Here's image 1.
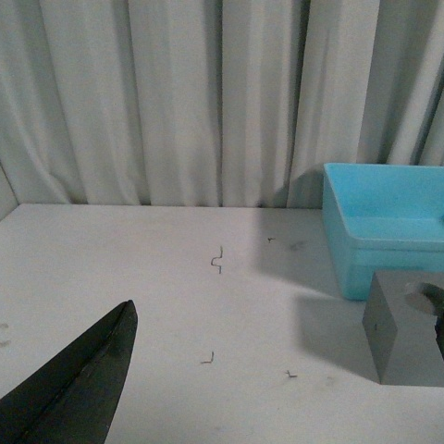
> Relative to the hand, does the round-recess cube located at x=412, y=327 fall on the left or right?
I'd say right.
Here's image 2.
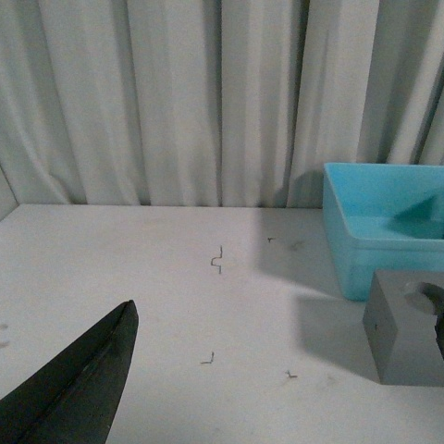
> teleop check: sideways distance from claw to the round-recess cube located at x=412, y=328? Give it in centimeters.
14.3 cm to the right, more or less.
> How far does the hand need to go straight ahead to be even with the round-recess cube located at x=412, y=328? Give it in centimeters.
Roughly 16.5 cm.
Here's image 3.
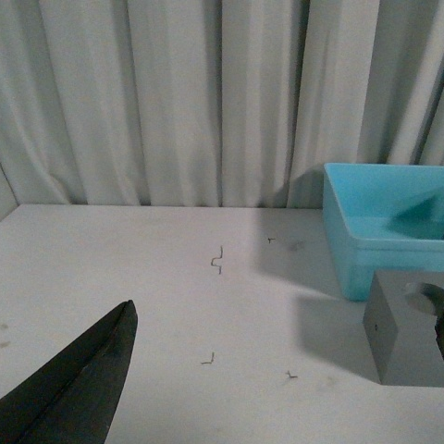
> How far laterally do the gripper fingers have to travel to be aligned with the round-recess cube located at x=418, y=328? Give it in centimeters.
Close to 14.7 cm to the right.
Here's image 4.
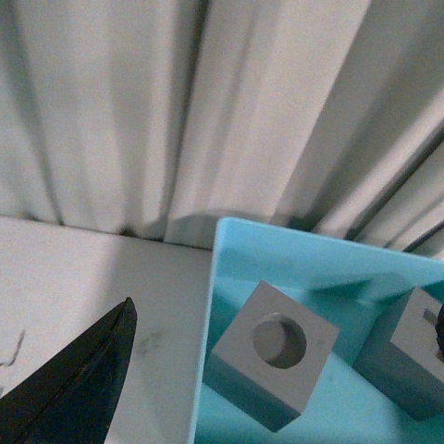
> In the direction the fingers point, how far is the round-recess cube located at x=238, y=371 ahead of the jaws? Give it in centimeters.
About 12.4 cm.
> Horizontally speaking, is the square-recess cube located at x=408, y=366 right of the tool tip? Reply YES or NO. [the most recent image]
YES
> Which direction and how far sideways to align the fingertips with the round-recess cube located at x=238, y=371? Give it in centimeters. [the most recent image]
Roughly 1.5 cm to the left for the round-recess cube located at x=238, y=371.
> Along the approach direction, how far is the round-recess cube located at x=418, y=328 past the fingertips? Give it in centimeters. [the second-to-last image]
Around 16.4 cm forward.
